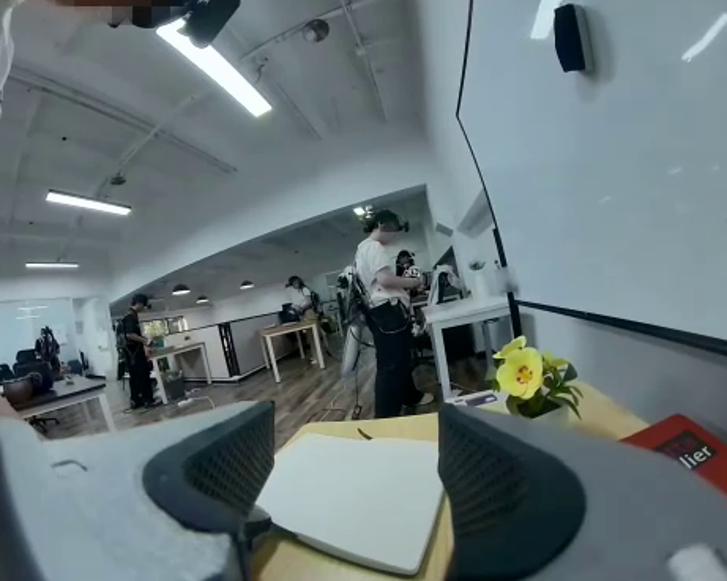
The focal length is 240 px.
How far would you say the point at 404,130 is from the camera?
272.0 cm

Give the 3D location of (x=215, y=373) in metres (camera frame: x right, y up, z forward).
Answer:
(-2.541, -1.439, 3.570)

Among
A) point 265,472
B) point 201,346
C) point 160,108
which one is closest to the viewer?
point 265,472

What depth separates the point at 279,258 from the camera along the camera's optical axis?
4.801 m

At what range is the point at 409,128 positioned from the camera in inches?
106.55

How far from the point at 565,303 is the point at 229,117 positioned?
3.558m

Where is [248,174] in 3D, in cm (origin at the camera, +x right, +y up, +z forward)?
(-181.5, 184.8, 332.4)

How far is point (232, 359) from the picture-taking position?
3538mm

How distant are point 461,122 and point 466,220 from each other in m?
1.288

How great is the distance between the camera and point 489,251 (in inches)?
81.12

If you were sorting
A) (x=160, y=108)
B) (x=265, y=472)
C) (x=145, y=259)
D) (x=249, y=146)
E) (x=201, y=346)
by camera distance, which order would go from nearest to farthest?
(x=265, y=472) → (x=160, y=108) → (x=249, y=146) → (x=201, y=346) → (x=145, y=259)

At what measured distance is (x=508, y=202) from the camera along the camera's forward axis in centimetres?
75.5

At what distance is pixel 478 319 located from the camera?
55.81 inches

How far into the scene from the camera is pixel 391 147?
2.776 m

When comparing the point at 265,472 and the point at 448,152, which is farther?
the point at 448,152

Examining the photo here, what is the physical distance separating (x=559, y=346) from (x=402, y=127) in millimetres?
2971

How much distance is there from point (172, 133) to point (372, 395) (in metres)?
3.971

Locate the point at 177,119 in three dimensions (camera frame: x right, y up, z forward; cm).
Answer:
(-219.8, 205.4, 200.6)

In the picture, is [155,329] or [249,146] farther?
[155,329]

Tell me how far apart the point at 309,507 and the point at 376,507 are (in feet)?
0.288

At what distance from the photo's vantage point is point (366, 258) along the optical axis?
5.177 ft

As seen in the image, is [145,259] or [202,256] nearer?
[202,256]

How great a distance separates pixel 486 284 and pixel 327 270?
11.155ft
